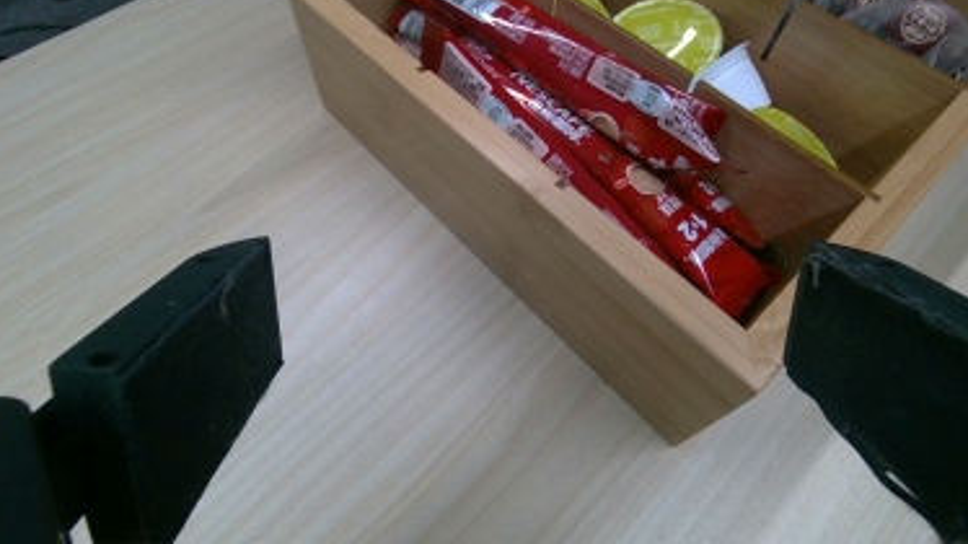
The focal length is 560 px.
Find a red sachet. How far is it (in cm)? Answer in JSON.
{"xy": [632, 110], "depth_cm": 19.2}
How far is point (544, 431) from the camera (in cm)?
21.2
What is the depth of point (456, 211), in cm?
23.6
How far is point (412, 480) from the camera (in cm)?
20.4
